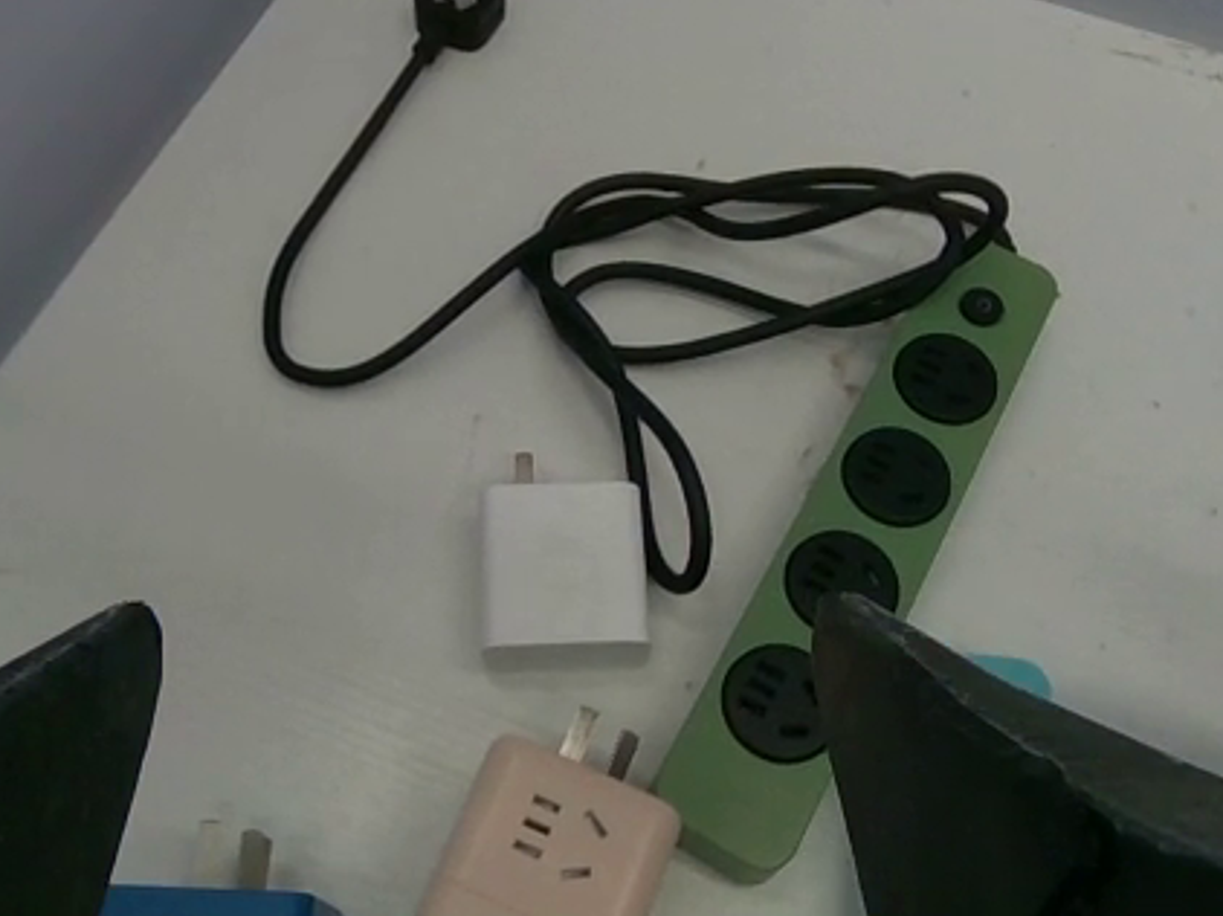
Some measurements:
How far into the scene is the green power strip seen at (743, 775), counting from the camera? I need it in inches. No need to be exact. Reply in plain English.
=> Measured from the camera, the green power strip seen at (743, 775) is 13 in away.
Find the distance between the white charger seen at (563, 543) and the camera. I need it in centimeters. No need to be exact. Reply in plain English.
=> The estimated depth of the white charger seen at (563, 543) from the camera is 37 cm.
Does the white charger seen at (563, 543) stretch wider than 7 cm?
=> no
